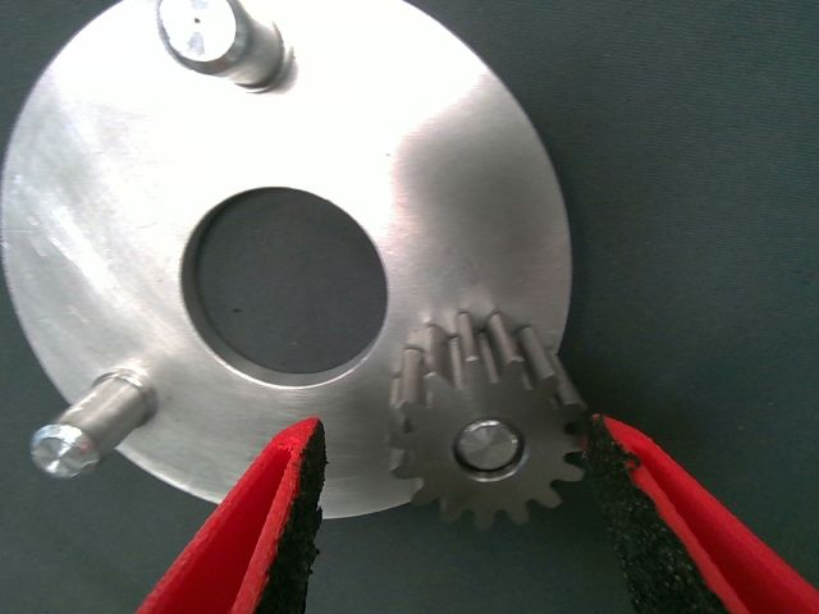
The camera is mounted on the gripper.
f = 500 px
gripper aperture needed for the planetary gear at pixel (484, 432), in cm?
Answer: Approximately 3.5 cm.
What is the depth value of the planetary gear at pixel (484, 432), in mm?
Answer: Approximately 98 mm.
